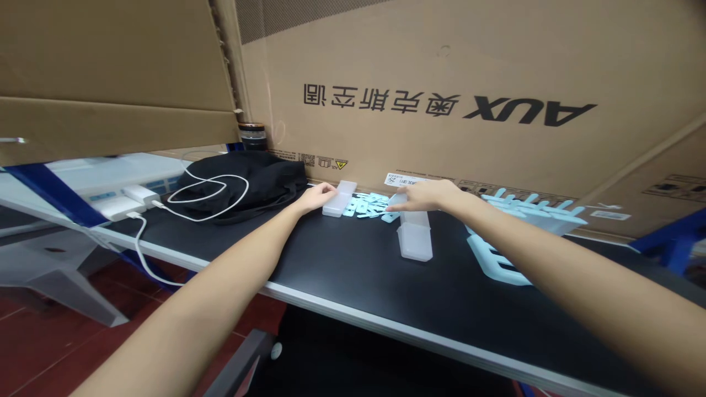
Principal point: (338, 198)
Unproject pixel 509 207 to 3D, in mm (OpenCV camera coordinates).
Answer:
(370, 27, 378)

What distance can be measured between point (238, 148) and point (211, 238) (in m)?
0.374

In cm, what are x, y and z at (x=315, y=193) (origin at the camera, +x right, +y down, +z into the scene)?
(-5.1, -1.6, 41.6)

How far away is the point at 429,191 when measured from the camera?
30.9 cm

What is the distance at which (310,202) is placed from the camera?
38.3cm

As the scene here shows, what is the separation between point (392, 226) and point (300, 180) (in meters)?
0.302

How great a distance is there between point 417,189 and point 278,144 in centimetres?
43.4

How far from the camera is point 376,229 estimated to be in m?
0.412

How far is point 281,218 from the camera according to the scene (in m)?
0.321

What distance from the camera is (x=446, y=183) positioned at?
316 millimetres

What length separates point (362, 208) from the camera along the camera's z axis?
45.5cm

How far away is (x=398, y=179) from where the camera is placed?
0.495m

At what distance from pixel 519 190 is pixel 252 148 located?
72.3 centimetres

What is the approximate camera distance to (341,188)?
503 mm

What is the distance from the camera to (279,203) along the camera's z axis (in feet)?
1.474

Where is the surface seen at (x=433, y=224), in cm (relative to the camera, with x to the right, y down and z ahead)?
(21.2, 7.6, 38.4)
